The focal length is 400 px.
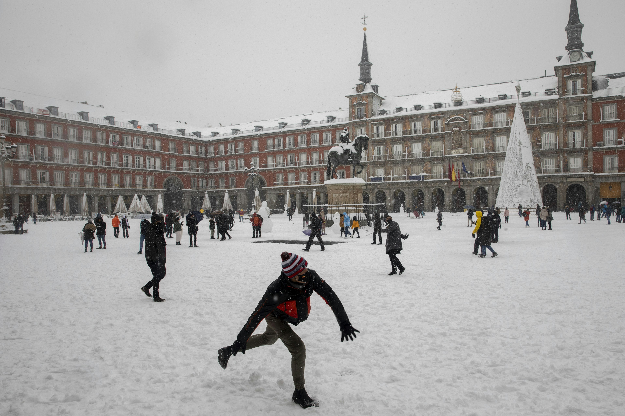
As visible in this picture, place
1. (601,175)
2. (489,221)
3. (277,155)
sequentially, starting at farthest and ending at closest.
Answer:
(277,155) > (601,175) > (489,221)

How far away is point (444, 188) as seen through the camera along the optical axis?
141 ft

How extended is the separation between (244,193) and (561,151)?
122ft

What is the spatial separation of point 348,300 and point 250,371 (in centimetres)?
280

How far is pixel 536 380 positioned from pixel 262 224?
18126 millimetres

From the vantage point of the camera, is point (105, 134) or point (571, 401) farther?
point (105, 134)

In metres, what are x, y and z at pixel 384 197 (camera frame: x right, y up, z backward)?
(8.46, 1.24, -47.78)

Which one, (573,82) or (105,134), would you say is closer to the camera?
(573,82)

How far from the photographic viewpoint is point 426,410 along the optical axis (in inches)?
126

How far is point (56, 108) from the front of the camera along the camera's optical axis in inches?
1726

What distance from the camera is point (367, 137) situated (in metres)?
22.1

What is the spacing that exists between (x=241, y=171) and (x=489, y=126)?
103 feet

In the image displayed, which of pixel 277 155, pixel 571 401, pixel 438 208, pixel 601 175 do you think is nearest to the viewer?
pixel 571 401

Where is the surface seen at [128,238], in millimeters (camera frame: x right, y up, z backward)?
(-8505, -1430, -18719)

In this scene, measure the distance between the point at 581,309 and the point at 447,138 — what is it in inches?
1604

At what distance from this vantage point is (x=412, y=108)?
46.5 meters

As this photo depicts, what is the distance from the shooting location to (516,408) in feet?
10.6

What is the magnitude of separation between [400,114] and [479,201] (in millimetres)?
13038

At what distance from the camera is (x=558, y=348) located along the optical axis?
4395 millimetres

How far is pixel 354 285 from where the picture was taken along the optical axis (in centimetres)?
768

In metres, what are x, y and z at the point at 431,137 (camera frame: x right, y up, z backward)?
(13.19, 7.82, -44.75)

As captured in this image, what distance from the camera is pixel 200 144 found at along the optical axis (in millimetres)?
58469

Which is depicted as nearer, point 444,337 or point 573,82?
point 444,337
